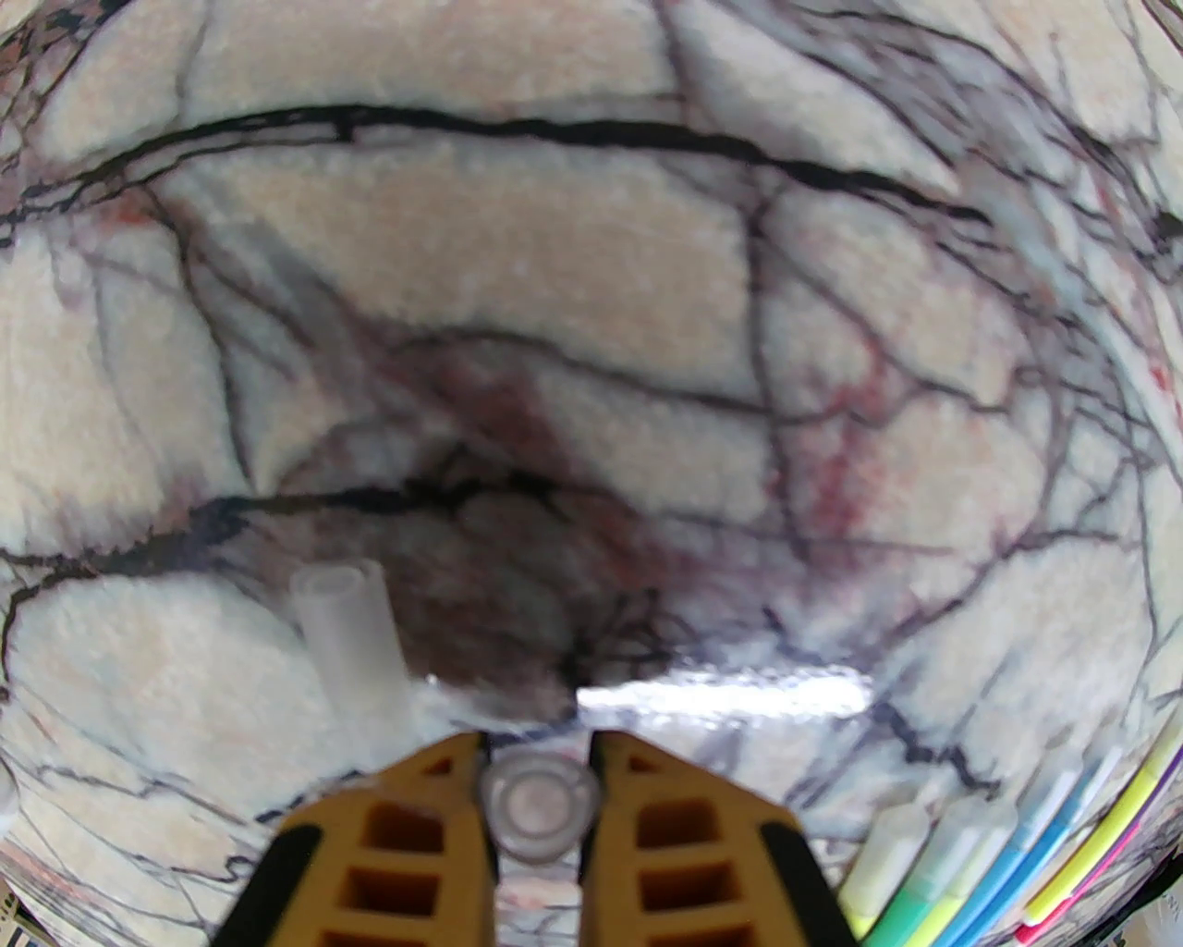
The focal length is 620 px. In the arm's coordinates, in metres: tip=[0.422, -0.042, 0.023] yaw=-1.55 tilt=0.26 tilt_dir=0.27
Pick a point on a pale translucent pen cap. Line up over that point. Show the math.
Pale translucent pen cap: at (343, 607)
Going straight down, the gripper lands at: (509, 695)
Gap right in the picture: about -0.027 m
Gap up in the picture: about 0.019 m
Picture right, in the arm's axes = (cos(yaw), sin(yaw)) = (cos(-1.55), sin(-1.55)) = (0.021, -1.000)
Picture up, in the arm's axes = (-sin(yaw), cos(yaw)) = (1.000, 0.021)
Move = gap right * picture right + gap up * picture up = -0.027 * (0.021, -1.000) + 0.019 * (1.000, 0.021) = (0.018, 0.027) m
Goal = tip + move = (0.422, -0.042) + (0.018, 0.027) = (0.440, -0.015) m
Length of the move = sqrt(0.018^2 + 0.027^2) = 0.032 m
Lined up before moving (within 0.02 m)? 0.032 >= 0.02, so no
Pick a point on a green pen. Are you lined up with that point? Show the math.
Green pen: at (963, 823)
Going straight down, the gripper lands at: (509, 695)
Gap right in the picture: about 0.121 m
Gap up in the picture: about -0.054 m
Picture right, in the arm's axes = (cos(yaw), sin(yaw)) = (cos(-1.55), sin(-1.55)) = (0.021, -1.000)
Picture up, in the arm's axes = (-sin(yaw), cos(yaw)) = (1.000, 0.021)
Move = gap right * picture right + gap up * picture up = 0.121 * (0.021, -1.000) + (-0.054) * (1.000, 0.021) = (-0.051, -0.122) m
Goal = tip + move = (0.422, -0.042) + (-0.051, -0.122) = (0.371, -0.164) m
Length of the move = sqrt((-0.051)^2 + (-0.122)^2) = 0.132 m
Lined up (within 0.02 m)? 0.132 >= 0.02, so no
